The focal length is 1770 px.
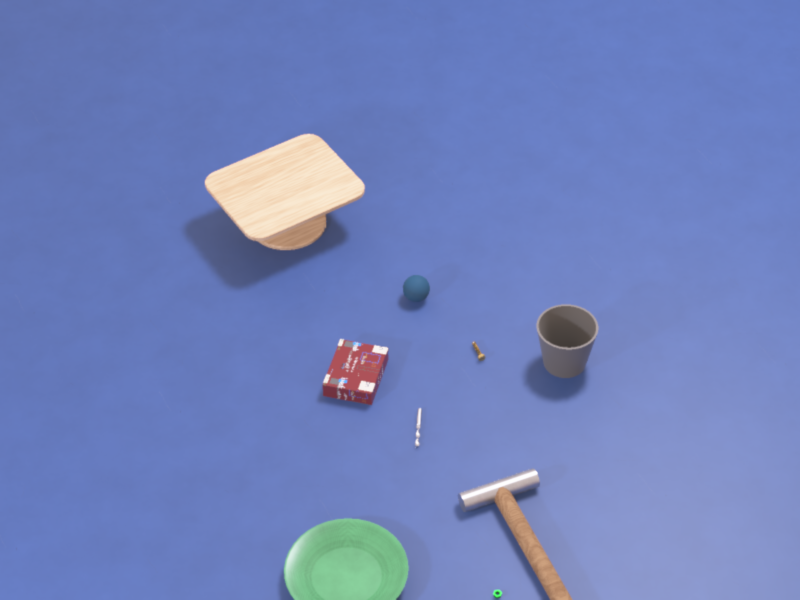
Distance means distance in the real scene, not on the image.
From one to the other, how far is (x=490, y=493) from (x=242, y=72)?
1.02m

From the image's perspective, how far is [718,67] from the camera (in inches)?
119.89

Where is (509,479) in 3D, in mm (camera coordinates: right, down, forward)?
(148, 243, 2395)

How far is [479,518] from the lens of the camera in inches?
93.83

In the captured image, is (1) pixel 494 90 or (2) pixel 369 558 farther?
(1) pixel 494 90

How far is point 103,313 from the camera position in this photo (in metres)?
2.66

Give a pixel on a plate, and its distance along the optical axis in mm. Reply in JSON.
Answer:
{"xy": [346, 563], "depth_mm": 2330}

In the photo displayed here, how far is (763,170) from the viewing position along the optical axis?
286.0 cm

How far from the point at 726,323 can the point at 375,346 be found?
52.3 centimetres

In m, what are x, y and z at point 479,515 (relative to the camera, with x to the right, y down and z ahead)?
(0.107, 0.290, 2.387)

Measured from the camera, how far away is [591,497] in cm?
240.5

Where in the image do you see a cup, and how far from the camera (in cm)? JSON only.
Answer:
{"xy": [566, 339], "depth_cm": 258.6}

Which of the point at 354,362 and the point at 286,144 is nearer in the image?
the point at 354,362

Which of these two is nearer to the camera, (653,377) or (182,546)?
(182,546)

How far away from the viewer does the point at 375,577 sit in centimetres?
231.4

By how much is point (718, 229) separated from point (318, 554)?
34.03 inches

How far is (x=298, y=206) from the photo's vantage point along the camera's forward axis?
106.03 inches

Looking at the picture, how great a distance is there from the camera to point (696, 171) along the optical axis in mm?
2861

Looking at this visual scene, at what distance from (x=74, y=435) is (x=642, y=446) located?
31.35 inches
